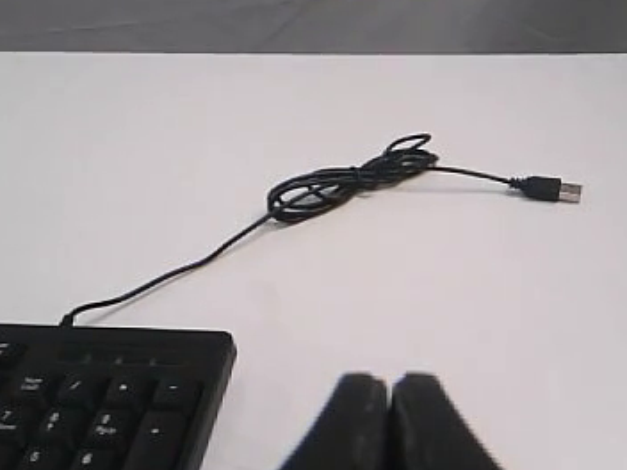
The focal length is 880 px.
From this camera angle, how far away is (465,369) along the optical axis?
0.386m

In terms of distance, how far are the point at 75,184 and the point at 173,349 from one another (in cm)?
20.9

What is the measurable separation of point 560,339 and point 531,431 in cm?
6.1

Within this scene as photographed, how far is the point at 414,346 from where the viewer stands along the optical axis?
0.401m

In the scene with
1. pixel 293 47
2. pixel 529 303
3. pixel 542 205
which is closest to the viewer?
pixel 529 303

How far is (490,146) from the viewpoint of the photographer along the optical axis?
0.557 meters

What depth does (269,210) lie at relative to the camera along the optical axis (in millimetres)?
494

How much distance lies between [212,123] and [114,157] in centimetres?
7.2

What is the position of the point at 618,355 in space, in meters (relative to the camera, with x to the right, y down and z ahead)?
(0.137, 0.054, 0.387)

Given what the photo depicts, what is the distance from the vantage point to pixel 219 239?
484 millimetres

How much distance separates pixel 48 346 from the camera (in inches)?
14.85

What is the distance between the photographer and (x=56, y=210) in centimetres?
51.7

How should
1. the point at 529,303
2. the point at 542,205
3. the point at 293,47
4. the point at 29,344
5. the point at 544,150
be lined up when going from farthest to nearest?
the point at 293,47 → the point at 544,150 → the point at 542,205 → the point at 529,303 → the point at 29,344

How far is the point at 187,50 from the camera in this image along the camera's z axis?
118.3 centimetres

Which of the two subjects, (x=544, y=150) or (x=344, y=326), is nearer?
(x=344, y=326)

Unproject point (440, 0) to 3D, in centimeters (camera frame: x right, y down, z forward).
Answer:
(16.0, -29.3, 109.3)

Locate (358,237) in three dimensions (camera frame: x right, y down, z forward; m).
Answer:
(0.025, 0.001, 0.478)

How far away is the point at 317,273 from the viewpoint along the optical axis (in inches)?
17.87

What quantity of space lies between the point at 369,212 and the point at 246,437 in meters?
0.177

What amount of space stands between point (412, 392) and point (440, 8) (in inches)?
41.12

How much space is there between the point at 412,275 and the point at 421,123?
0.570 feet

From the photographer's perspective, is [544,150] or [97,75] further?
[97,75]

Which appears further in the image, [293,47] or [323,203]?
[293,47]
